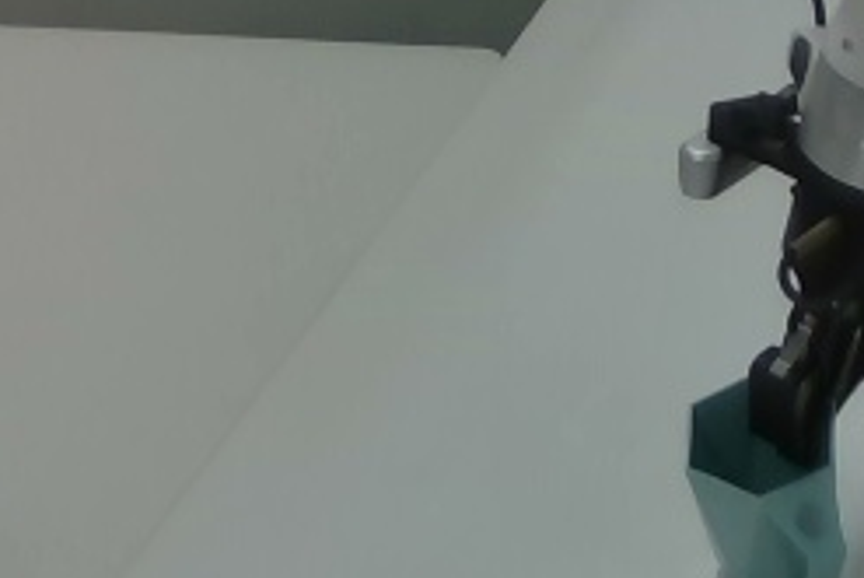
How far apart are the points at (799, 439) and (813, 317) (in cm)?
9.0
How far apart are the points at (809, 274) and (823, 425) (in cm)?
10.3
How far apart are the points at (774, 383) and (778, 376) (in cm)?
1.8
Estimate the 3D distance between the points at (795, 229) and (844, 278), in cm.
3.5
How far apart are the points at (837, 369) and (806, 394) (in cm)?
2.8
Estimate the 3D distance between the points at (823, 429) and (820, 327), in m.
0.086
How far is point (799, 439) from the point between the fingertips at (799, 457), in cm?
2.5
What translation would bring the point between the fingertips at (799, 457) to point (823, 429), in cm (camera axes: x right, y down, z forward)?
0.9, -1.4, -2.6
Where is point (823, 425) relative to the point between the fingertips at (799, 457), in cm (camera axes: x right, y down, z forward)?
0.8, -1.5, -2.8
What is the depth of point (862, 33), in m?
0.949
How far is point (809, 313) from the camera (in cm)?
103.5
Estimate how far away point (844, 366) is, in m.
1.062
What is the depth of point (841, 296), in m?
1.031
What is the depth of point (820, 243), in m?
1.015
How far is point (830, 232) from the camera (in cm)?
100.8
